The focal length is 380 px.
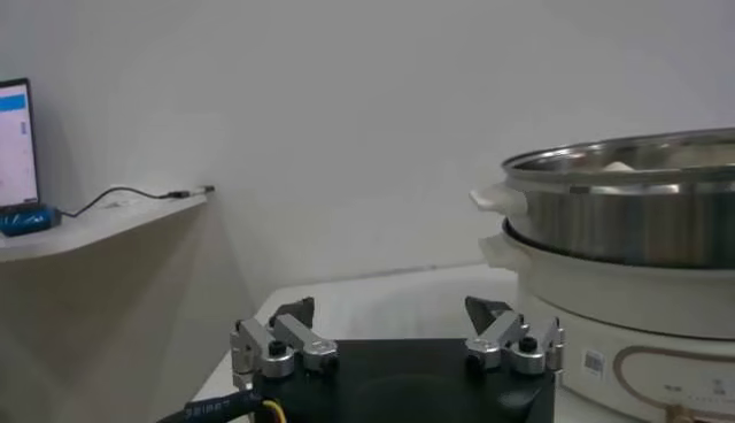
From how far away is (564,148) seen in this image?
498mm

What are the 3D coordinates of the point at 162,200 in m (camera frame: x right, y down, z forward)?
(-0.355, -0.025, 0.638)

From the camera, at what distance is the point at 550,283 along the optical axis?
13.54 inches

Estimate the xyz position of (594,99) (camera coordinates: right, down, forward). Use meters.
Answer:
(0.395, -0.204, 0.661)

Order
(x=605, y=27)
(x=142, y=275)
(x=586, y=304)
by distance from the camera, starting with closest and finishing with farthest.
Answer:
(x=586, y=304) < (x=605, y=27) < (x=142, y=275)

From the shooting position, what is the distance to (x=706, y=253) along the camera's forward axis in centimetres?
25.4

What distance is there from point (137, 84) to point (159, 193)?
0.204 meters

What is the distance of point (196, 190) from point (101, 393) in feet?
1.799

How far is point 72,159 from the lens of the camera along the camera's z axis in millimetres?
726

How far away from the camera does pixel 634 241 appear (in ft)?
0.907

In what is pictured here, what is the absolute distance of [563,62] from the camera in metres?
0.651

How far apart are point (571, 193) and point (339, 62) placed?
49.4cm

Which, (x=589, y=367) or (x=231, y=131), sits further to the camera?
(x=231, y=131)

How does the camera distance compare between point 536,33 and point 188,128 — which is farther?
point 188,128

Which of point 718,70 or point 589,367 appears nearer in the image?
point 589,367

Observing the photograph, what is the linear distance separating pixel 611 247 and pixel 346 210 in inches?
19.63

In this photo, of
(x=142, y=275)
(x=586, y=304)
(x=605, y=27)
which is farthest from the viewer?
(x=142, y=275)

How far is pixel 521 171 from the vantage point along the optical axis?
34.9 cm

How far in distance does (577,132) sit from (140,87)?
0.803 m

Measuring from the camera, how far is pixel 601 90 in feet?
2.156

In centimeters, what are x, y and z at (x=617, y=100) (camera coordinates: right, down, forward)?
(43.5, -20.2, 66.0)

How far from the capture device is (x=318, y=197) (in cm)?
72.4

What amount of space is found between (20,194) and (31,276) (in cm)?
21.3
